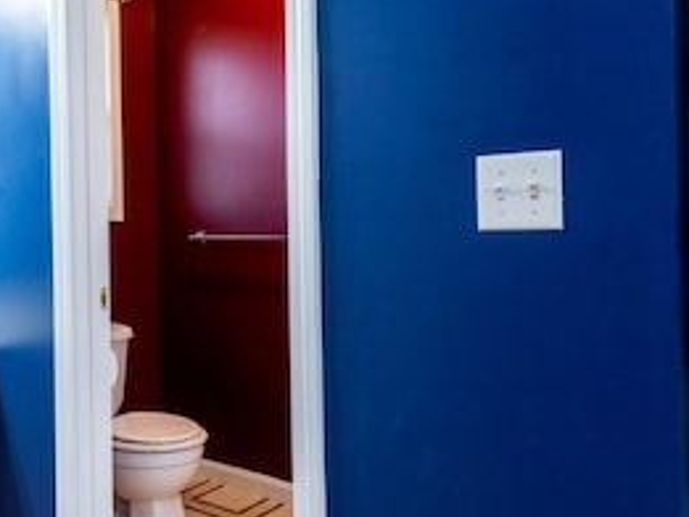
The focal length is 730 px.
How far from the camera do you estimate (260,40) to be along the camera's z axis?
2979mm

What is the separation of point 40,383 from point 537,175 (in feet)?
4.13

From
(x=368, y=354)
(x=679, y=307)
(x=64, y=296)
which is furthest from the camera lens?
(x=64, y=296)

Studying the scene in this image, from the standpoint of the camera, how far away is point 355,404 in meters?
1.34

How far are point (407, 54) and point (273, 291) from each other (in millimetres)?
1824

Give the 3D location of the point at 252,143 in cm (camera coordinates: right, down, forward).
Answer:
(-40, -48, 301)

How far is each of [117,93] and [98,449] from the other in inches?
71.7

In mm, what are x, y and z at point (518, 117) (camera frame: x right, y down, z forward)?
(249, -216, 1206)

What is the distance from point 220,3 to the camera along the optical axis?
309 cm

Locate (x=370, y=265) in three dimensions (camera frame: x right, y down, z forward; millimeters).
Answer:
(35, 11, 1322)

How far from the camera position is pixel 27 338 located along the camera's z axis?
175 centimetres

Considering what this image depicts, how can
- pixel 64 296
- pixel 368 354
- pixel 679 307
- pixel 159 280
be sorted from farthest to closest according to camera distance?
pixel 159 280
pixel 64 296
pixel 368 354
pixel 679 307

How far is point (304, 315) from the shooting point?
4.44ft

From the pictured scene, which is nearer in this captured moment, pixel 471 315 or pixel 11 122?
pixel 471 315

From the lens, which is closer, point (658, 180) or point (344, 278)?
point (658, 180)

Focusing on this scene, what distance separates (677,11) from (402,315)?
0.57 meters

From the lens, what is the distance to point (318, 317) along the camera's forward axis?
1.36 m

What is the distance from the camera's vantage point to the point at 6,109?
5.77 ft

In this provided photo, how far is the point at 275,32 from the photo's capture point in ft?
9.69

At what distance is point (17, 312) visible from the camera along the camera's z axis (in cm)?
177

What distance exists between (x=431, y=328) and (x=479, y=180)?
0.25 metres

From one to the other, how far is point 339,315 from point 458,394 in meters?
0.24

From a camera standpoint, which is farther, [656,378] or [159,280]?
[159,280]
